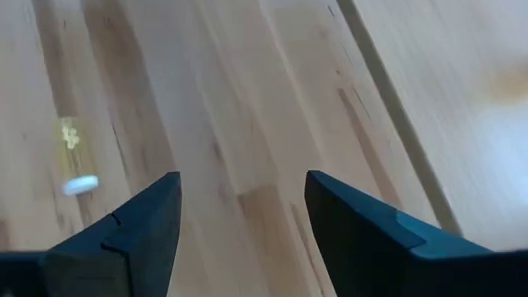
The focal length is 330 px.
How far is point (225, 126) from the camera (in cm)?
31.0
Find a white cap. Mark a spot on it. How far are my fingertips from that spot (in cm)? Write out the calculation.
Where the fingertips would meet: pixel (250, 183), depth ≈ 10.9 cm
White cap: pixel (82, 184), depth ≈ 26.1 cm
Forward = object depth - fingertip depth = 26.1 - 10.9 = 15.2 cm
Right of the fingertips ≈ -12.1 cm
Down from the fingertips ≈ 2.7 cm
Straight-line distance = √(forward² + right² + down²) = √(15.2² + (-12.1)² + 2.7²) = 19.6 cm
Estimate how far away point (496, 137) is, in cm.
17.3
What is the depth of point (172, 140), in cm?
29.9
